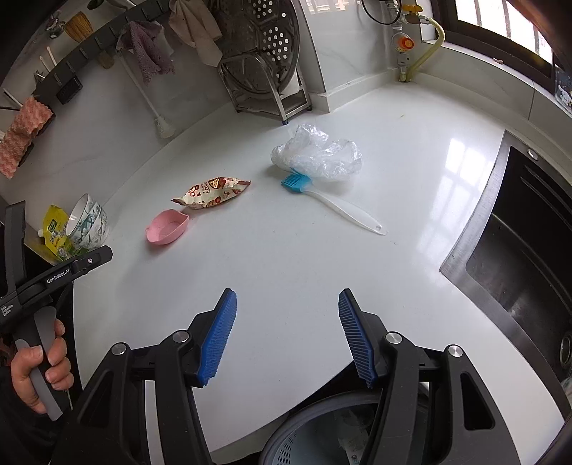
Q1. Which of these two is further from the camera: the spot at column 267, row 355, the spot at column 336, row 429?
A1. The spot at column 336, row 429

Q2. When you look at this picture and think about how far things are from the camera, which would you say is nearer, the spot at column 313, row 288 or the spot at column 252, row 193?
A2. The spot at column 313, row 288

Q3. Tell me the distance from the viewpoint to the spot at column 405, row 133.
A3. 0.303 m

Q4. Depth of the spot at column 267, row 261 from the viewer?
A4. 0.248 m

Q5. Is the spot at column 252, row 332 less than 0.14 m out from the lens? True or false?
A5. False

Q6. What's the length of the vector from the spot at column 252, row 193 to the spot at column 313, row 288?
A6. 0.173 m

